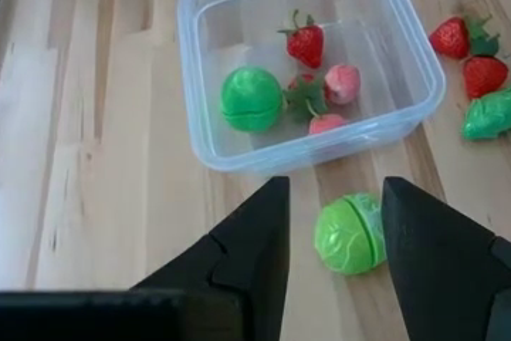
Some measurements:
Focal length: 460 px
**Question:** If a robot sorting these two by position mixed up its rule and ordered them right-to-left instead of left-to-right, which comes first, the strawberry at pixel x=484, y=67 or the round bright green toy fruit at pixel x=348, y=239?
**Answer:** the strawberry

**Question:** To group a napkin with the strawberry at pixel x=484, y=67, which side of the photo, right or left, should it be placed on?
**Answer:** right

